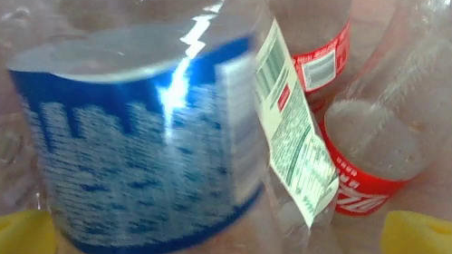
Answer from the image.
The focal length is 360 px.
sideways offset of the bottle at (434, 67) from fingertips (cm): right: 11.7
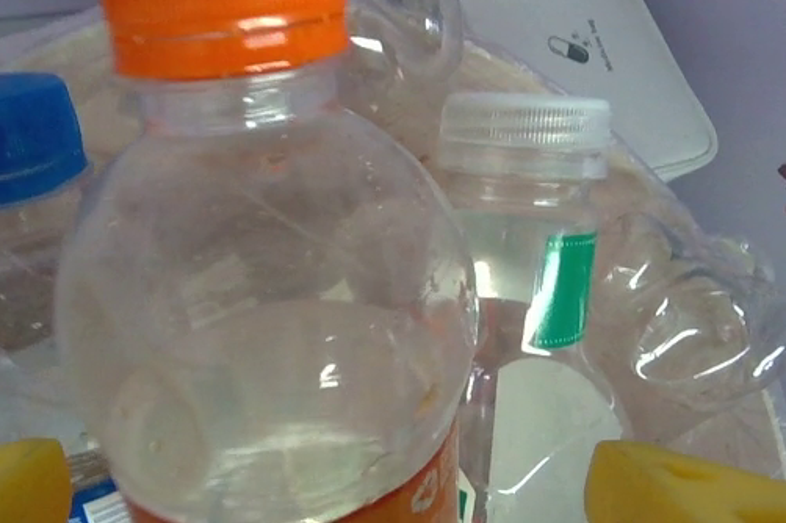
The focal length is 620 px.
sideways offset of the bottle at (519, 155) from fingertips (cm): right: 4.5
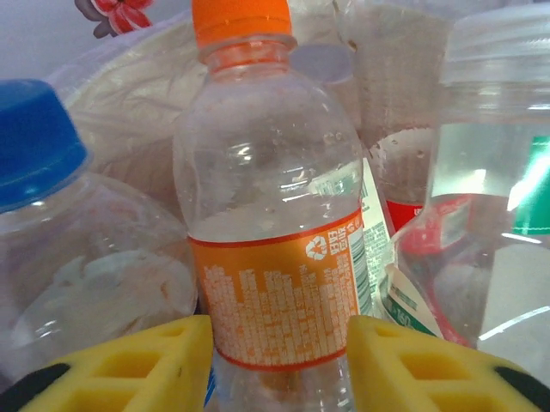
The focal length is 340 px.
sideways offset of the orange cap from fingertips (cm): left: 1.8
